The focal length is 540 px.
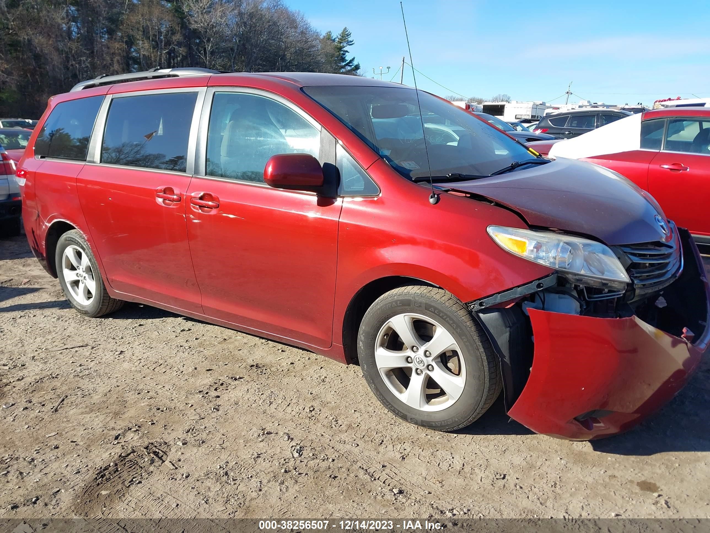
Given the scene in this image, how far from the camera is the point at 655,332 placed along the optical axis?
2314 mm

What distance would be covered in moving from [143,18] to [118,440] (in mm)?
50920

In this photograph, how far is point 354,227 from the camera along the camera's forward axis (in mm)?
2803

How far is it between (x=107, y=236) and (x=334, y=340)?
213 cm

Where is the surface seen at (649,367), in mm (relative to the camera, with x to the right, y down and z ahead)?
(1259, 429, 2318)

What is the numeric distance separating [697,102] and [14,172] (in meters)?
14.5

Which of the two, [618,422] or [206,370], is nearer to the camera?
[618,422]

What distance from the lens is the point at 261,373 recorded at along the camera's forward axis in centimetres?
351

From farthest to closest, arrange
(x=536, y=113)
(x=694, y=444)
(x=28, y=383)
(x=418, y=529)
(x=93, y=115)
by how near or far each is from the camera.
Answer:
(x=536, y=113), (x=93, y=115), (x=28, y=383), (x=694, y=444), (x=418, y=529)

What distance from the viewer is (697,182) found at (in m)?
5.45

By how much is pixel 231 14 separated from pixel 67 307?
5092cm

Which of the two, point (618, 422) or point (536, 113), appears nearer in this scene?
point (618, 422)

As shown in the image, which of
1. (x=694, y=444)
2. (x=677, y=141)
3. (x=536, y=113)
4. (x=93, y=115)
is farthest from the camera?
(x=536, y=113)

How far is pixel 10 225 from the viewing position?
26.8ft

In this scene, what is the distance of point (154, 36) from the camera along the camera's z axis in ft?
155

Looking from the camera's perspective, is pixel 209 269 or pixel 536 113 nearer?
pixel 209 269

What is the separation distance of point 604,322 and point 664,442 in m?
0.89

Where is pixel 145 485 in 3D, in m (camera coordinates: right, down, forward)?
(-0.95, 1.00, 2.47)

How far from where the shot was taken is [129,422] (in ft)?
9.84

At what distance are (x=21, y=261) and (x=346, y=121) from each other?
542 centimetres

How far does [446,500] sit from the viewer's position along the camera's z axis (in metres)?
2.32

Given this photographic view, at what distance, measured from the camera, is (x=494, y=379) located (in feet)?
8.24

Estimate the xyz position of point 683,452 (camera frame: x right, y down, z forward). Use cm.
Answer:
(156, 88, 257)
